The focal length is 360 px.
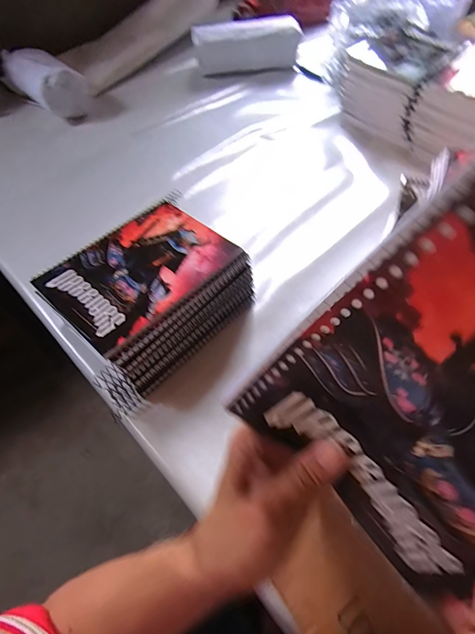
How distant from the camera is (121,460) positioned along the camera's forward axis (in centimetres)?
122.8

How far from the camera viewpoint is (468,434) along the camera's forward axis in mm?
132

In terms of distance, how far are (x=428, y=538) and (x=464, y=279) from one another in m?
0.132

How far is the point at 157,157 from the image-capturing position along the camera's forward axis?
843 millimetres

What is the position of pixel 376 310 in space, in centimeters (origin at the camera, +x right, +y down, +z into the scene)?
(5.0, -0.2, 13.0)

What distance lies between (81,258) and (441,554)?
418 millimetres

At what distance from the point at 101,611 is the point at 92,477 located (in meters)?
1.072

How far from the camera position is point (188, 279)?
405 mm

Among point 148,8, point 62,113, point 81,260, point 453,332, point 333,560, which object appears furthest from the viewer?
point 148,8

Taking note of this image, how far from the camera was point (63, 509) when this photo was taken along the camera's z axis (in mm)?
1146

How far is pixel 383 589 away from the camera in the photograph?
0.933 ft

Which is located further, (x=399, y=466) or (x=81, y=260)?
(x=81, y=260)

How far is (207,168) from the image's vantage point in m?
0.672

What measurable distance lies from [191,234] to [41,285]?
0.181 meters

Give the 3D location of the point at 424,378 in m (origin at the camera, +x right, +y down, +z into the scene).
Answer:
(0.069, 0.023, 0.133)

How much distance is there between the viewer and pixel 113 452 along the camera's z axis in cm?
122.8

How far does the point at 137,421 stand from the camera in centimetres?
39.8

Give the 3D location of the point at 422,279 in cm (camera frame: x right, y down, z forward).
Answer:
(5.8, -1.2, 11.4)

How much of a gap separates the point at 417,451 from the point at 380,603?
0.212 metres

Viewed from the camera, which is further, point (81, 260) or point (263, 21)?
point (263, 21)

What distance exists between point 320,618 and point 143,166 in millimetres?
862

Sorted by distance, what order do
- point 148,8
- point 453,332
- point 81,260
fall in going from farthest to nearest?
point 148,8, point 81,260, point 453,332

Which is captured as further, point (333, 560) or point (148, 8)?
point (148, 8)
